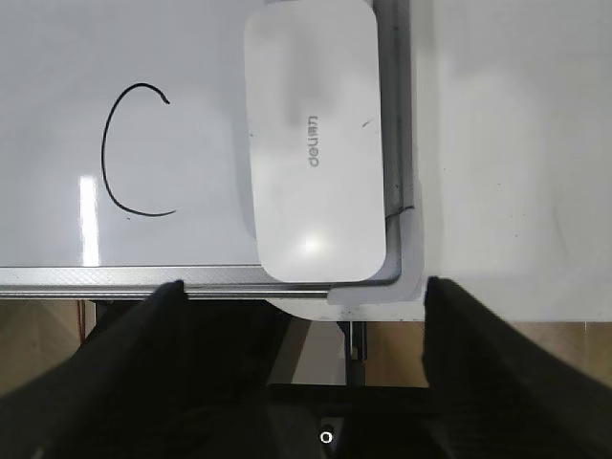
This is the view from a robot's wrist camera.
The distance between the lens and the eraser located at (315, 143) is 215 millimetres.
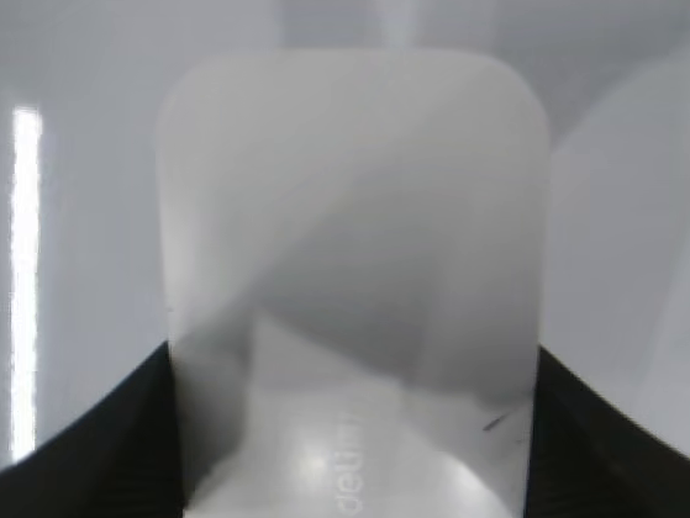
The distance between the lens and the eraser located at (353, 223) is 94 millimetres.
